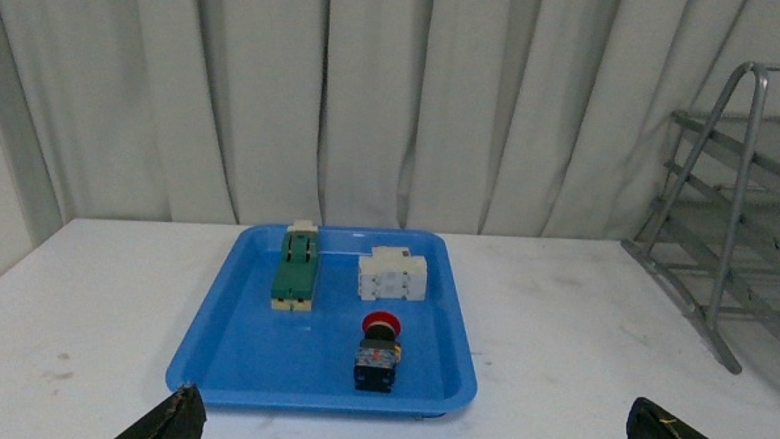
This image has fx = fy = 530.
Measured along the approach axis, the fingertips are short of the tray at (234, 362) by 32 cm.
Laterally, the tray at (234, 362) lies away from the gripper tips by 13 cm to the left.
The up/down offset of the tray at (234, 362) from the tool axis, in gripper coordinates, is 25 cm down.
